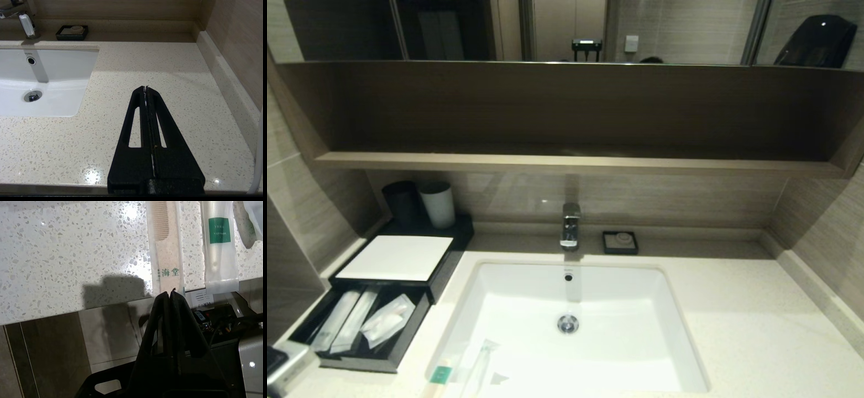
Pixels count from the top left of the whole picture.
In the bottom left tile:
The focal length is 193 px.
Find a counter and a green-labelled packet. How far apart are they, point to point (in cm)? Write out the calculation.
Counter: pixel (53, 252), depth ≈ 21.2 cm
Green-labelled packet: pixel (219, 243), depth ≈ 22.2 cm
Offset across the image ≈ 18.8 cm
Depth offset = 22.2 − 21.2 = 1.0 cm
Total distance = √(offset across the image² + depth offset²) = √(18.8² + 1.0²) = 18.8 cm
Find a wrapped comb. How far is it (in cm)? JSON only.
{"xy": [166, 255], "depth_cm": 22.3}
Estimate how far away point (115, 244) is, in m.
0.219
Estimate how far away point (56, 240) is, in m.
0.211
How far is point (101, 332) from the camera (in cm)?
110.9
